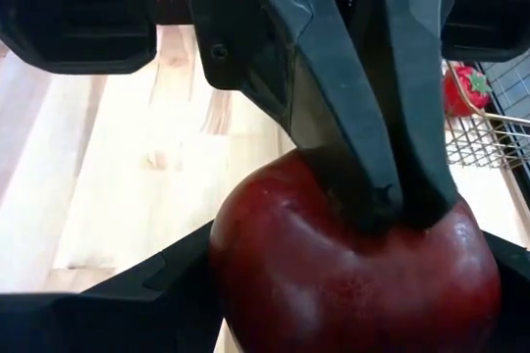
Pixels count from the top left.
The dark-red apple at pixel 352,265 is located 1.9in from the end effector's fingertips.
